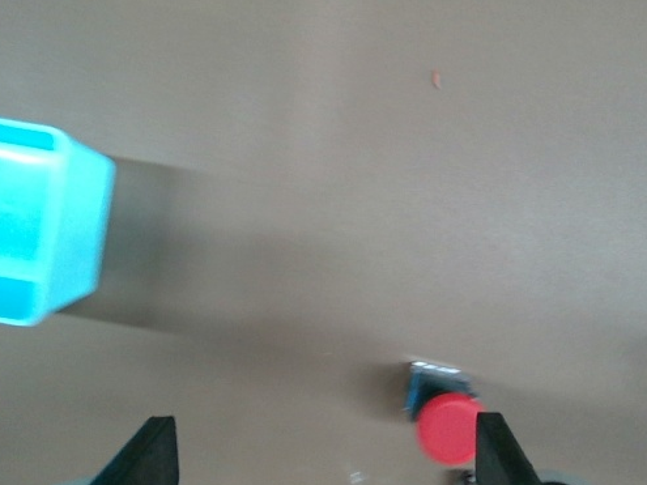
how much the gripper must go left-right, up-down and front-back for touching the red button at pixel column 447, row 426?
A: 5.6 cm right, then 4.8 cm up, then 9.8 cm forward
B: 5.6 cm left, then 4.8 cm up, then 9.8 cm forward
C: 5.6 cm right, then 4.8 cm down, then 9.8 cm forward
D: 5.6 cm left, then 4.8 cm down, then 9.8 cm forward
=> C
